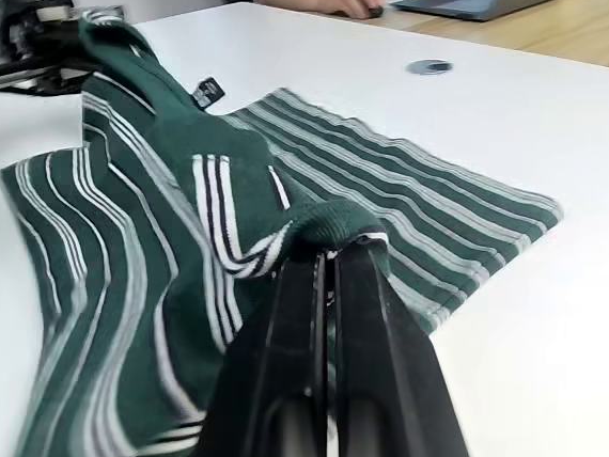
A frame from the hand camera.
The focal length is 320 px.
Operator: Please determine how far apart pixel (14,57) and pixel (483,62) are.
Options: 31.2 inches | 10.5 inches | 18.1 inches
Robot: 18.1 inches
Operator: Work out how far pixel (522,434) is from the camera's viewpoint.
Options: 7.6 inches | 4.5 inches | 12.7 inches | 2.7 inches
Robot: 4.5 inches
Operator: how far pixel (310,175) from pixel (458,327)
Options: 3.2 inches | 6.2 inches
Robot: 6.2 inches
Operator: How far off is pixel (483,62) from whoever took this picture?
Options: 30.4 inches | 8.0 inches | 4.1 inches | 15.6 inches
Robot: 15.6 inches
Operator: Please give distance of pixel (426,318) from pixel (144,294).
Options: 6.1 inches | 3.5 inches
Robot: 6.1 inches
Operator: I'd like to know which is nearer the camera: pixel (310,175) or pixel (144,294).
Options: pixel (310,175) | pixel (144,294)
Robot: pixel (144,294)
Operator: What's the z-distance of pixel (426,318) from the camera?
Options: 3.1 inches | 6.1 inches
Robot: 6.1 inches
